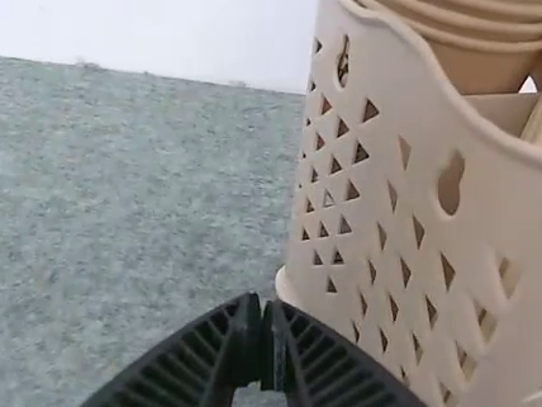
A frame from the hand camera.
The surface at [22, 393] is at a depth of two hundred thirty-three millimetres.
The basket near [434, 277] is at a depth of one hundred fifty-eight millimetres.
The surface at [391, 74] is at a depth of one hundred fifty-seven millimetres.
